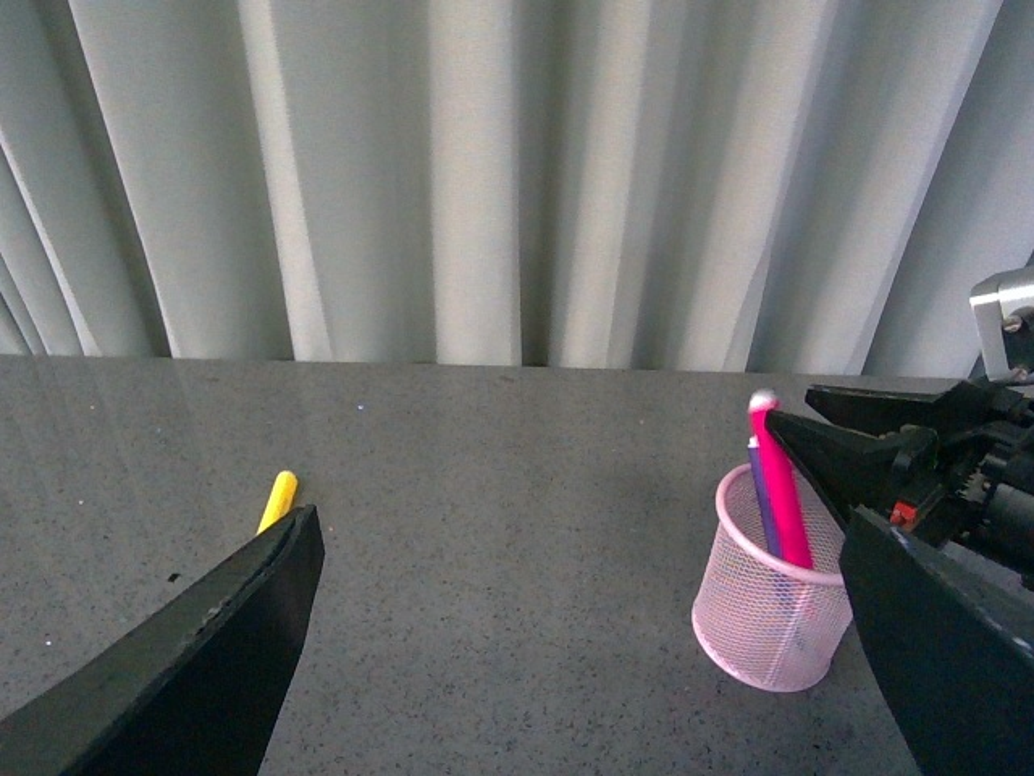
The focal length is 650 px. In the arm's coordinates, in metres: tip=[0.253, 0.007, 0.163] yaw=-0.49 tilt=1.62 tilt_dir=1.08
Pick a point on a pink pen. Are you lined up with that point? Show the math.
Pink pen: pixel (777, 468)
Where the gripper would land, going straight down: below the picture
Gap right in the picture ≈ 0.120 m
Gap up in the picture ≈ 0.176 m
Picture right, in the arm's axes = (cos(yaw), sin(yaw)) = (cos(-0.49), sin(-0.49)) = (0.882, -0.471)
Picture up, in the arm's axes = (-sin(yaw), cos(yaw)) = (0.471, 0.882)
Move = gap right · picture right + gap up · picture up = 0.120 · (0.882, -0.471) + 0.176 · (0.471, 0.882) = (0.189, 0.099) m
New position = tip + move = (0.253, 0.007) + (0.189, 0.099) = (0.442, 0.106) m
Distance to move = √(0.189² + 0.099²) = 0.213 m
Lined up (within 0.02 m)? 0.213 ≥ 0.02, so no
